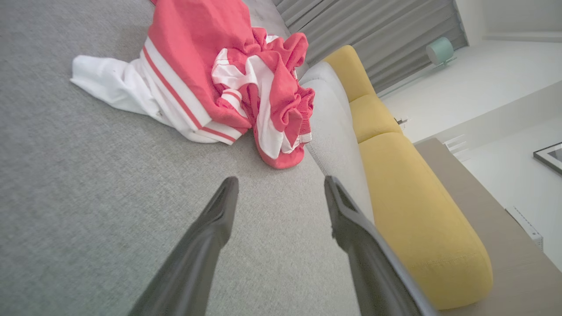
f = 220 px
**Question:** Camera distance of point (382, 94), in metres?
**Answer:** Roughly 3.316 m from the viewpoint.

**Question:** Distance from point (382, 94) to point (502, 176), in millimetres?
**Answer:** Best guess: 2216 mm.

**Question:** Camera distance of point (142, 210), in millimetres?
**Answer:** Point (142, 210) sits about 140 mm away.

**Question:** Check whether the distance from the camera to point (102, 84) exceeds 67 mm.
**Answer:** Yes.

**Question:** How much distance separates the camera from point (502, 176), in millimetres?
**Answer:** That's 1455 mm.

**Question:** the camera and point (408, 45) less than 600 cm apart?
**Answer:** Yes.

